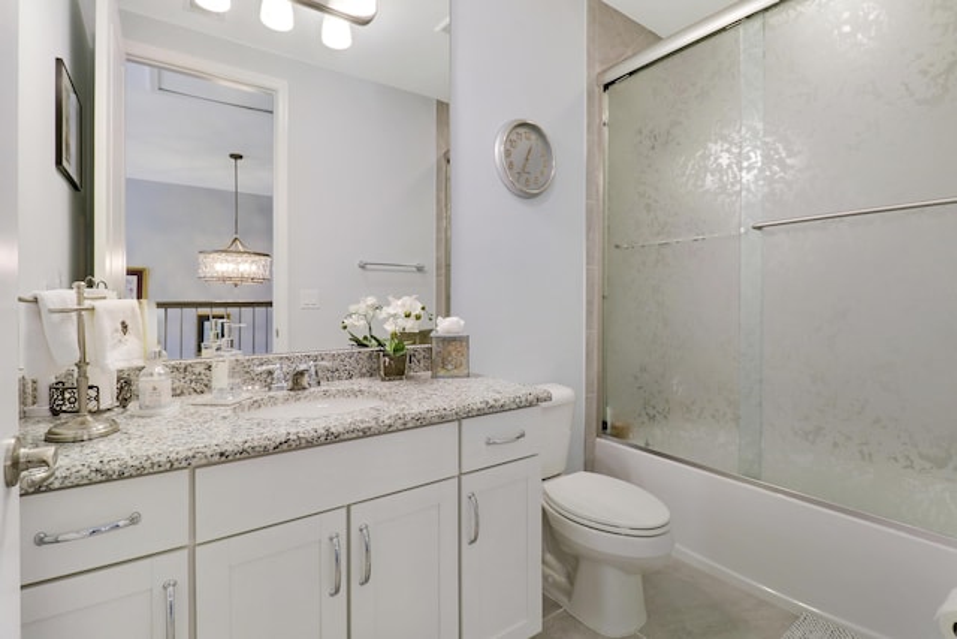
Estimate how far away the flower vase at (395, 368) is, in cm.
167.4
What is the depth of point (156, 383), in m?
1.147
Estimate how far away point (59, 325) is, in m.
0.846
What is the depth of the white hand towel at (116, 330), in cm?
97.9
